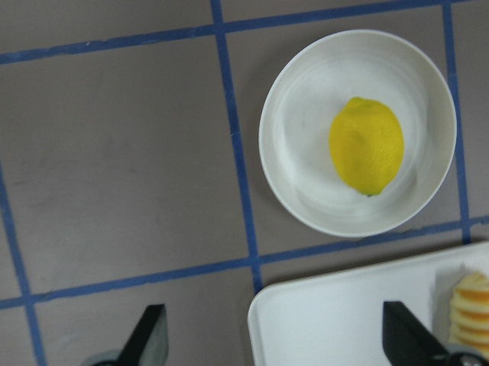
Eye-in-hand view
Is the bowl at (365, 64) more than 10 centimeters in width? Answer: Yes
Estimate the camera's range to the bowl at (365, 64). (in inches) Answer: About 14.1 inches
